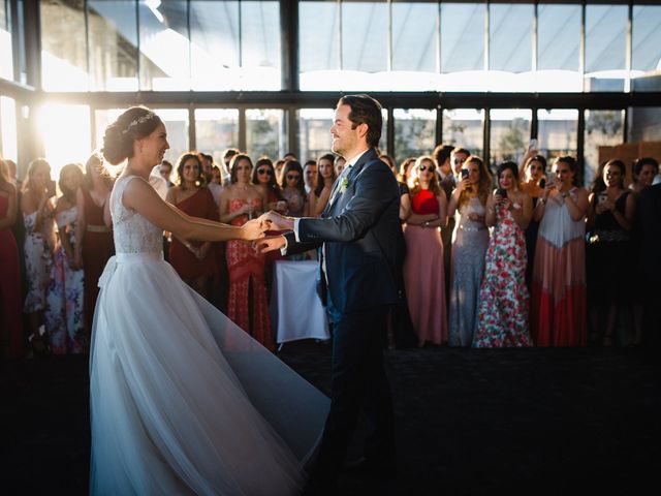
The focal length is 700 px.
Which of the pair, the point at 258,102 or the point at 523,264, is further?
the point at 258,102

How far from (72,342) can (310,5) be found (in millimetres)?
7211

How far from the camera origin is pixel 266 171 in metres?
7.04

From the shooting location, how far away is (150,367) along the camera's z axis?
300 cm

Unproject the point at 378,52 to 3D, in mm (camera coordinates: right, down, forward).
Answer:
(787, -3206, 11547)

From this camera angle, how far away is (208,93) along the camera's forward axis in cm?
1115

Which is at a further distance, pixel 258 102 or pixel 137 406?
pixel 258 102

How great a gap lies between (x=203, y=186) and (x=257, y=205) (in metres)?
0.55

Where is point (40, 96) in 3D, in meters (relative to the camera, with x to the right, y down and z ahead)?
(-4.62, -2.41, 11.24)

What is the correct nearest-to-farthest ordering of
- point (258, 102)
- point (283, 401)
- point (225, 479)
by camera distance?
point (225, 479)
point (283, 401)
point (258, 102)

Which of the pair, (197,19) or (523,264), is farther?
(197,19)

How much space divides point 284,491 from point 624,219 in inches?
196

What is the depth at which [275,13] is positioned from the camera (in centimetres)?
1153

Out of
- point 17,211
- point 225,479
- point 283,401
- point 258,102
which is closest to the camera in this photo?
point 225,479

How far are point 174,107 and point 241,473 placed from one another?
9.04m

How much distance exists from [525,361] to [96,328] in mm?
4216

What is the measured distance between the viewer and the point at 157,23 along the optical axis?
11539 millimetres

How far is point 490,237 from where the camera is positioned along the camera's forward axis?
699cm

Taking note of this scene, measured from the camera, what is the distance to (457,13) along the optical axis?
1160cm

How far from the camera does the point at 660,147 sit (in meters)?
10.9

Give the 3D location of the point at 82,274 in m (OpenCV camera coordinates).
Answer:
(-2.36, 0.25, 6.71)

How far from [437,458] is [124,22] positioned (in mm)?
9838

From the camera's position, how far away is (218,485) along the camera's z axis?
2.92 m
